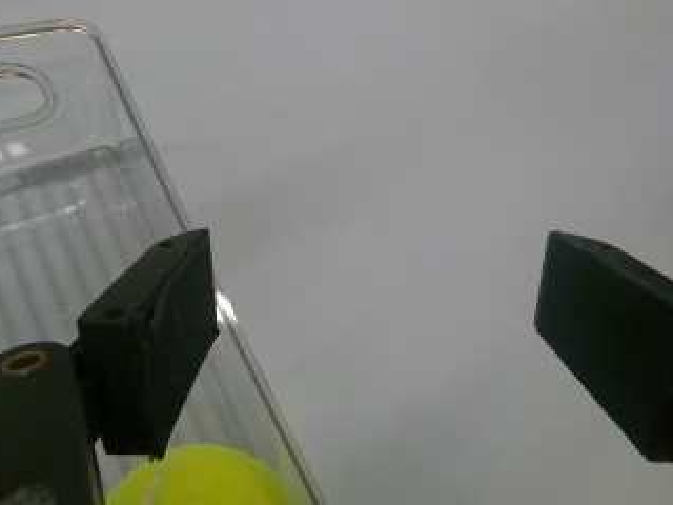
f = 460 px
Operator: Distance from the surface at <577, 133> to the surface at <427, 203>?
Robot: 143 mm
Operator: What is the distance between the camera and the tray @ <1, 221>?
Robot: 198 mm
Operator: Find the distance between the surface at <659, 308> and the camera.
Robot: 73 mm
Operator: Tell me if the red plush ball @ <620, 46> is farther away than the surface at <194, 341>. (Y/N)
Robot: This photo doesn't show any red plush ball.
